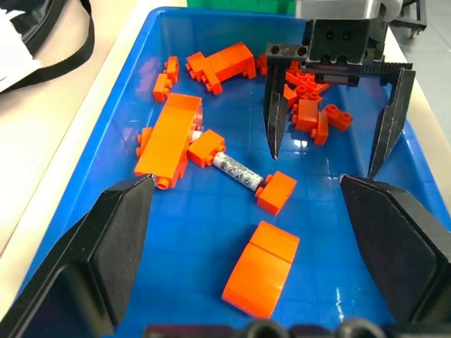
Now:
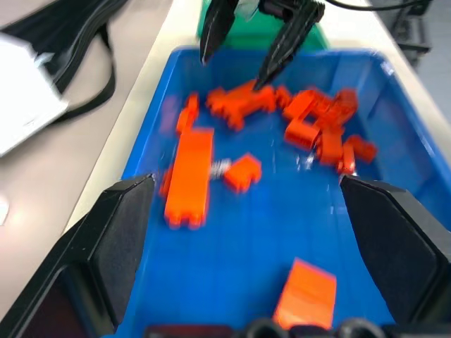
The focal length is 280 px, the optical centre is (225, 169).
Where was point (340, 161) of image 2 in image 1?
[314, 127]
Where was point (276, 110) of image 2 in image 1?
[257, 76]
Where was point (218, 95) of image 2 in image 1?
[198, 59]
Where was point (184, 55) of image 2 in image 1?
[163, 17]
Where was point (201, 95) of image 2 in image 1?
[181, 58]
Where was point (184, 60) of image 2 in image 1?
[163, 22]
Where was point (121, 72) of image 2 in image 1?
[100, 31]
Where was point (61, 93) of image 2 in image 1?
[35, 52]
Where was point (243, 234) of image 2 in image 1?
[213, 195]
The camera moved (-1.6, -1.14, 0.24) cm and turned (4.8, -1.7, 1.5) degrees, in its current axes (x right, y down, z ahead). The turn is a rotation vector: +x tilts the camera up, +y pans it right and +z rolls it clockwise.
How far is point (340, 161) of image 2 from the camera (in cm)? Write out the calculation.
In image 1: (314, 127)
Lens distortion: small
With the camera's turn undone = (314, 127) rotated by (-4.8, 1.7, -1.5) degrees = (322, 148)
Parallax in x = 322 - 340 = -18 px
Pixels from centre = 322 - 225 = 97 px
Depth = (focal length * move right - pixels from centre * move ahead) / parallax = (280 * (-1.6) - 97 * 0.24) / (-18) = (-448 - 23.28) / (-18) = -471.28 / (-18) = 26.2 cm
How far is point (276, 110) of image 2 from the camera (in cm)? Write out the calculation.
In image 1: (257, 76)
Lens distortion: small
With the camera's turn undone = (257, 76) rotated by (-4.8, 1.7, -1.5) degrees = (262, 100)
Parallax in x = 262 - 276 = -14 px
Pixels from centre = 262 - 225 = 37 px
Depth = (focal length * move right - pixels from centre * move ahead) / parallax = (280 * (-1.6) - 37 * 0.24) / (-14) = (-448 - 8.88) / (-14) = -456.88 / (-14) = 32.6 cm
